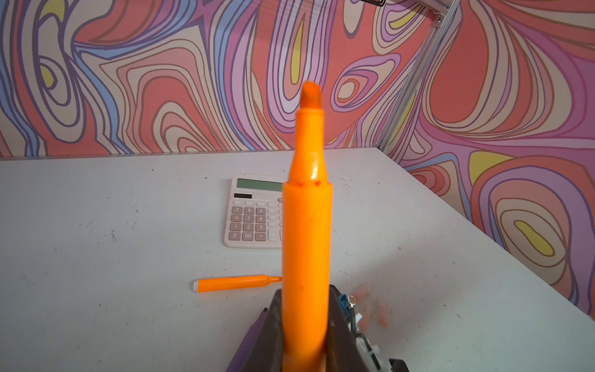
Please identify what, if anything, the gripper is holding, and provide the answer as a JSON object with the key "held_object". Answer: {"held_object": "orange marker or pen"}
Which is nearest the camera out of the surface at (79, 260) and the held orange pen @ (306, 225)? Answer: held orange pen @ (306, 225)
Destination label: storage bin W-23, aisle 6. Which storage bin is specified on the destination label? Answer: The destination label specifies storage bin W-23.
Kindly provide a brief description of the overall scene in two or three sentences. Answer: An orange marker or pen is held upright in the foreground, above a pale tabletop. A light-coloured calculator and another orange marker or pen lie on the surface. Behind the table is a backdrop with a colourful, swirling pattern.
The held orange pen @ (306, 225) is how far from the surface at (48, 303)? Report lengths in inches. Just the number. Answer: 14.1
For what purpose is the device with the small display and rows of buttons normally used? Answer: Performing arithmetic calculations.
